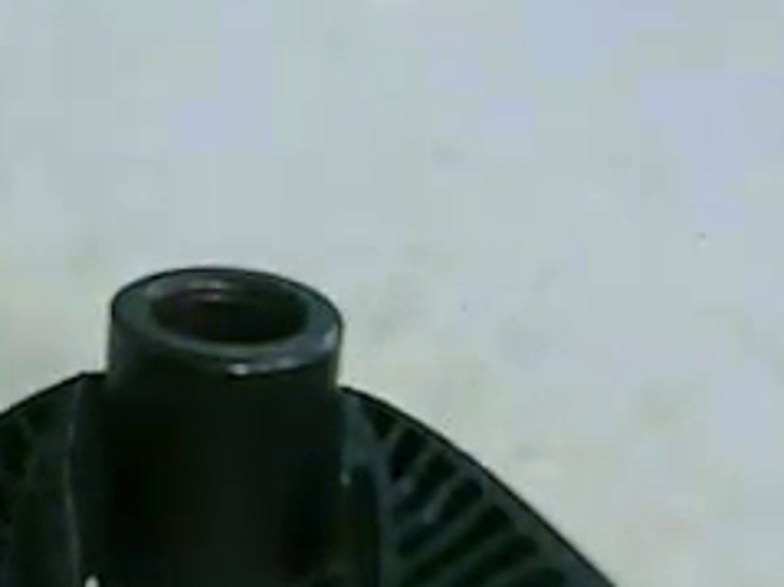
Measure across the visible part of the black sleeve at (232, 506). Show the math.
Actual span ~ 2.3 cm
Opposite edges: (77, 506), (339, 506)
Apparent span = 339 - 77 = 262 px
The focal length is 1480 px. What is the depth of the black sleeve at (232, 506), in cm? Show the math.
Distance = focal length * actual span / apparent span = 1480 * 2.3 / 262 = 13.0 cm
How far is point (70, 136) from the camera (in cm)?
29.2
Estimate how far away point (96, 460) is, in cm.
13.1
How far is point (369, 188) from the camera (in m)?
0.298
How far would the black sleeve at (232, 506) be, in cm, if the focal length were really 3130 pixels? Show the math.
Distance = focal length * actual span / apparent span = 3130 * 2.3 / 262 = 27.5 cm
